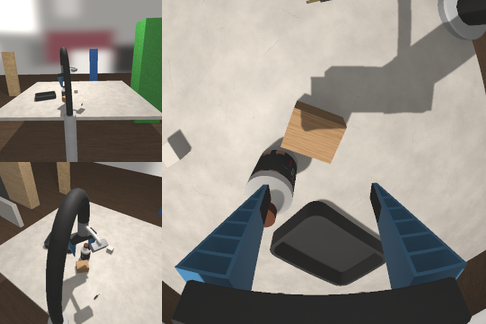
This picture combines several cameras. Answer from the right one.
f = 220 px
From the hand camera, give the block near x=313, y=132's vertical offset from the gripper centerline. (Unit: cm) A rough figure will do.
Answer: up: 1
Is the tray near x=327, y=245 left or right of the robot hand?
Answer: right
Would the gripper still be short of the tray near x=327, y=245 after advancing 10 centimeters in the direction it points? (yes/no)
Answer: yes
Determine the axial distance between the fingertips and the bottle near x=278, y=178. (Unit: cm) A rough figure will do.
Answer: 7
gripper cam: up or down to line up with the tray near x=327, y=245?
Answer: down
